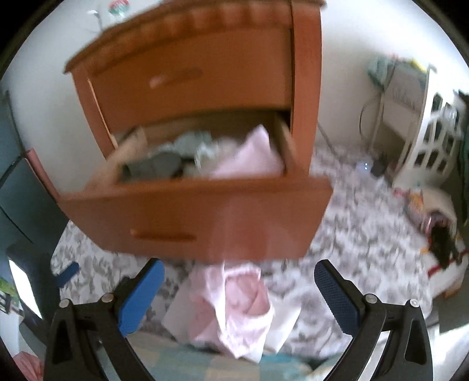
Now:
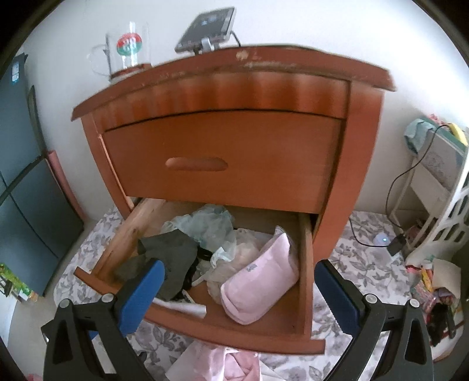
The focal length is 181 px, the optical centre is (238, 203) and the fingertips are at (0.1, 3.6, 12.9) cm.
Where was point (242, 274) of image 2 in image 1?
[227, 164]
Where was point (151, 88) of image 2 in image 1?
[139, 27]
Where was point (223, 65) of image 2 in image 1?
[198, 0]
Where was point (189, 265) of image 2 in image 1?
[175, 169]
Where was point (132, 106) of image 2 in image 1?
[123, 43]
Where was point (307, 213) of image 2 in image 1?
[279, 111]
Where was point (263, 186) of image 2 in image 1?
[235, 86]
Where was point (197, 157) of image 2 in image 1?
[177, 72]
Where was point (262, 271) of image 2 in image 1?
[246, 160]
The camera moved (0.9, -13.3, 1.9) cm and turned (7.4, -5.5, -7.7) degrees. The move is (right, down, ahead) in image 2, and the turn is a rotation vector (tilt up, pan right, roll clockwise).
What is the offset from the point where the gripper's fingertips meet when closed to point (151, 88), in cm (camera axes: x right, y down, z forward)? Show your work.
Same point in image 1: (139, 27)
Lens distortion: too large to triangulate
Estimated depth: about 17.9 cm
Right of the camera: about -11.2 cm
Down from the camera: about -14.9 cm
From the fingertips = (right, down, depth) - fingertips = (-11.2, -14.9, 17.9) - (0.1, 3.6, 12.9) = (-11.3, -18.5, 5.0) cm
Between the fingers? no
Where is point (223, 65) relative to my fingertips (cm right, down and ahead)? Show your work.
Same point in image 1: (198, 0)
Lens distortion: too large to triangulate
Estimated depth: about 13.9 cm
Right of the camera: about -1.4 cm
Down from the camera: about -13.6 cm
From the fingertips = (right, down, depth) - fingertips = (-1.4, -13.6, 13.9) - (0.1, 3.6, 12.9) = (-1.5, -17.2, 1.0) cm
Between the fingers? no
